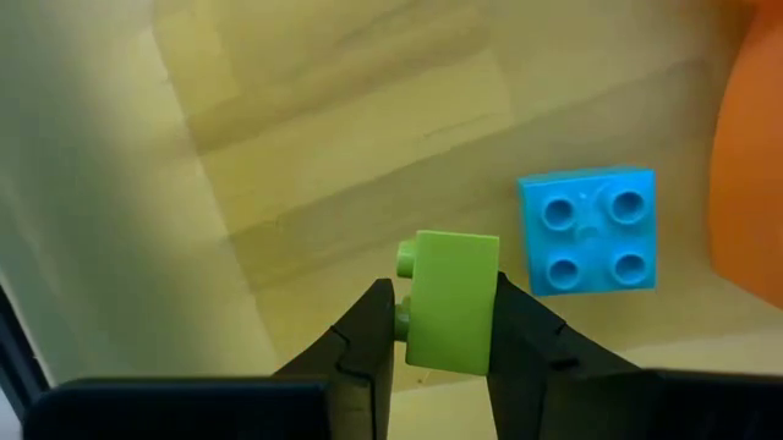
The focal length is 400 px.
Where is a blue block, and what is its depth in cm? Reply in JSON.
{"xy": [590, 227], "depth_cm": 10.1}
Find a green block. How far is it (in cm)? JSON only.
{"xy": [450, 301], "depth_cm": 9.0}
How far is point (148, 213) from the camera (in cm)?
15.3
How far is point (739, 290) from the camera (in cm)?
11.9
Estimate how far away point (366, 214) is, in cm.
13.7
